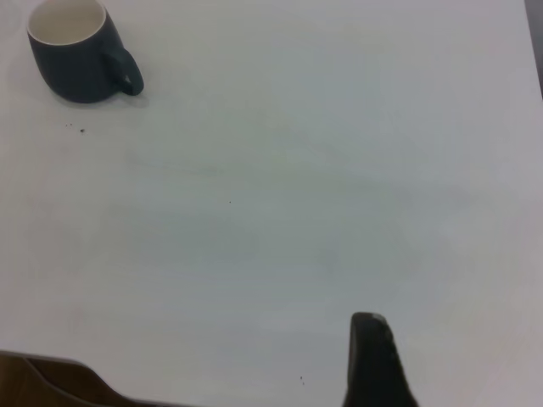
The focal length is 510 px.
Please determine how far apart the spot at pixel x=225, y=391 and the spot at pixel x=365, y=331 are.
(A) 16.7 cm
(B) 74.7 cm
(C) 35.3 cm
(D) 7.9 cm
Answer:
C
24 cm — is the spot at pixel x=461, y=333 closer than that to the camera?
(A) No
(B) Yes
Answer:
A
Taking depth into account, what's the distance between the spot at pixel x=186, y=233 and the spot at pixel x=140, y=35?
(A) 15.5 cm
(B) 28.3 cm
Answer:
B
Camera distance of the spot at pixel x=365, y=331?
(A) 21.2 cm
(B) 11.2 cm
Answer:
B
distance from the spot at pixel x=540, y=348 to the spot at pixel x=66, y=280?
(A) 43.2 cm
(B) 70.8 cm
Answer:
A
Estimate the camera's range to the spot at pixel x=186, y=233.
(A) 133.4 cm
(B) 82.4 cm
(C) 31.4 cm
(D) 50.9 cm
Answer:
D
